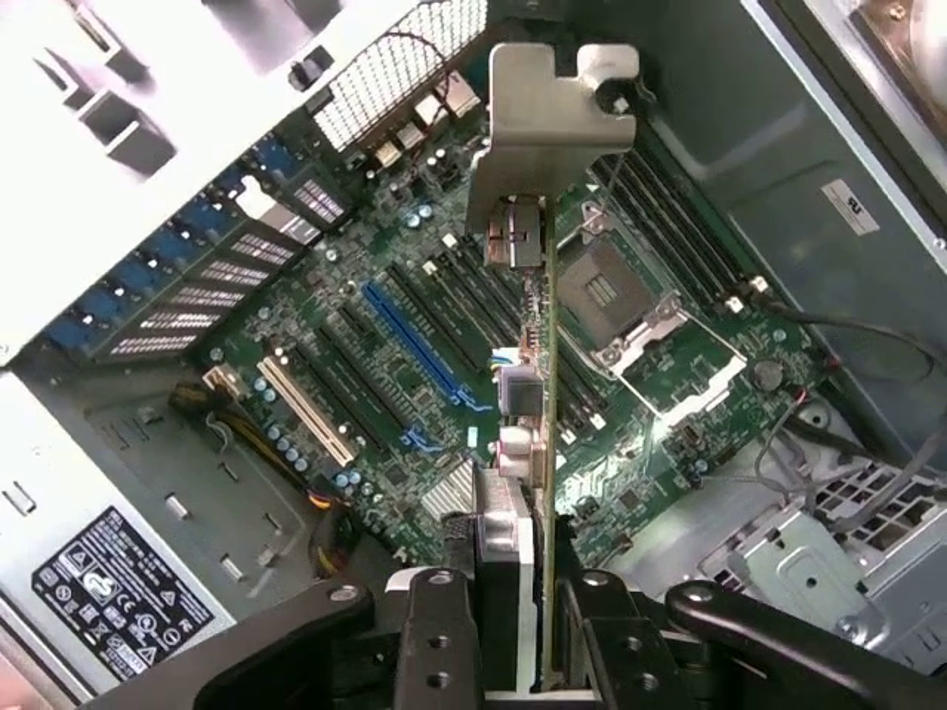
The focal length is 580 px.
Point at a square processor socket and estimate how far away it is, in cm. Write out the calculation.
Position in the image: (607, 296)
Edge pixels: (575, 259), (630, 327)
Apparent size = √((630 − 575)² + (327 − 259)²) = 87 px
Actual size ≈ 5.7 cm
Depth = focal length × actual size ÷ apparent size = 580 × 5.7 ÷ 87 = 38.0 cm
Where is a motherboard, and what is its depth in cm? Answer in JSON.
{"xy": [363, 358], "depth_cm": 38.4}
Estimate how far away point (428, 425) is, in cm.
38.6
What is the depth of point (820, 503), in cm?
38.9
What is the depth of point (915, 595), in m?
0.319
